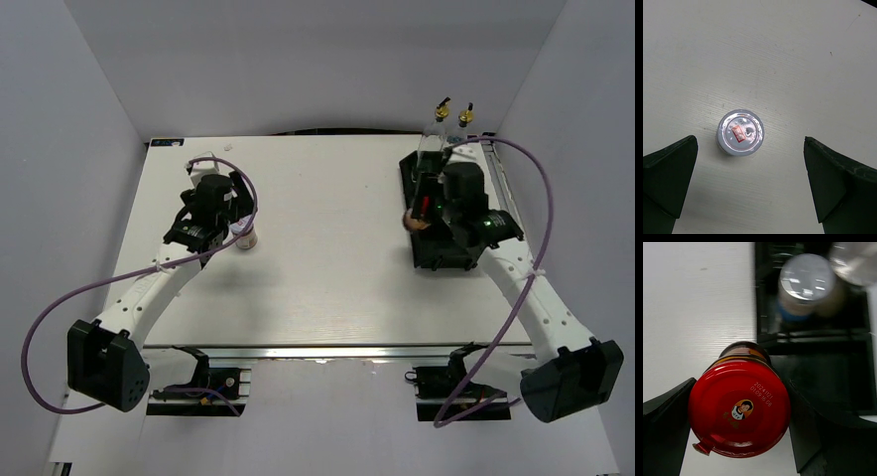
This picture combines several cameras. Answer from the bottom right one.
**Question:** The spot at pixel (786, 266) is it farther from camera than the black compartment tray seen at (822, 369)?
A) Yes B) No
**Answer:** B) No

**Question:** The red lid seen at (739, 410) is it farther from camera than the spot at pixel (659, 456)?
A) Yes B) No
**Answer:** A) Yes

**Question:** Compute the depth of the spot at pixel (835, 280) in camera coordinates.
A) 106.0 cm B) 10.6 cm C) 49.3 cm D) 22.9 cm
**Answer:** D) 22.9 cm

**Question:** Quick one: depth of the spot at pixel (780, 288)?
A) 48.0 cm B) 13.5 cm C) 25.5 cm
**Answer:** C) 25.5 cm

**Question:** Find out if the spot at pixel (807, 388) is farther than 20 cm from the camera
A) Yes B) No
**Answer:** A) Yes

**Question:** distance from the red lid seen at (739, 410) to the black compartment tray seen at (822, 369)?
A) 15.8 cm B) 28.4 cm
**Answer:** B) 28.4 cm

